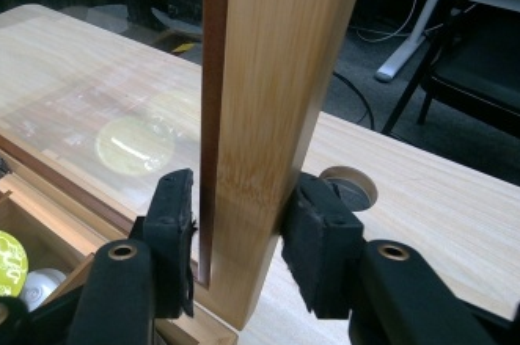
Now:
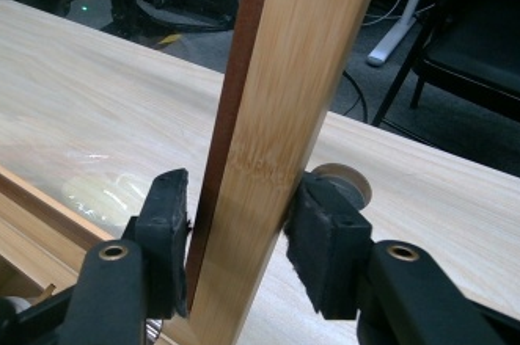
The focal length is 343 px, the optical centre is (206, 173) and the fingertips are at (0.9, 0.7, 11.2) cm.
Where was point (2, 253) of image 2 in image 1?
[47, 225]
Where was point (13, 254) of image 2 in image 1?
[56, 226]
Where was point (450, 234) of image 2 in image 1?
[450, 234]
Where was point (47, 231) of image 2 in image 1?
[82, 209]
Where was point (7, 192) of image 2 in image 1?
[43, 174]
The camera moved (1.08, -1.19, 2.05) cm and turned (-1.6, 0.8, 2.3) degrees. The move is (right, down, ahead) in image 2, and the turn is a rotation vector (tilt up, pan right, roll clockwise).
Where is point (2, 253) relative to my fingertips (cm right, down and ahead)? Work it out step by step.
Same point in image 1: (47, 225)
Lens distortion: small
Without the rotation = (47, 225) rotated by (1.6, -0.8, -2.3) degrees = (44, 222)
Disparity in x = 44 - 2 = 42 px
Pixels from centre = 44 - 206 = -162 px
Depth = (focal length · move right - pixels from centre · move ahead) / disparity = (343 · 1.08 - (-162) · 2.05) / 42 = (370.44 - (-332.1)) / 42 = 702.54 / 42 = 16.7 cm
Right of the camera ≈ -10.1 cm
Down from the camera ≈ 3.9 cm
From the fingertips = (right, down, depth) - fingertips = (-10.1, 3.9, 16.7) - (0.9, 0.7, 11.2) = (-11.0, 3.2, 5.5) cm
Between the fingers? no
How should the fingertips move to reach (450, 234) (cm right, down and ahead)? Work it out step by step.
Same point in image 1: (450, 234)
Lens distortion: small
Without the rotation = (450, 234) rotated by (1.6, -0.8, -2.3) degrees = (444, 214)
Disparity in y = 214 - 234 = -20 px
Pixels from centre = 214 - 173 = 41 px
Depth = (focal length · move down - pixels from centre · move ahead) / disparity = (343 · (-1.19) - 41 · 2.05) / (-20) = (-408.17 - 84.05) / (-20) = -492.22 / (-20) = 24.6 cm
Right of the camera ≈ 17.7 cm
Down from the camera ≈ 4.4 cm
From the fingertips = (right, down, depth) - fingertips = (17.7, 4.4, 24.6) - (0.9, 0.7, 11.2) = (16.8, 3.7, 13.4) cm
Between the fingers? no
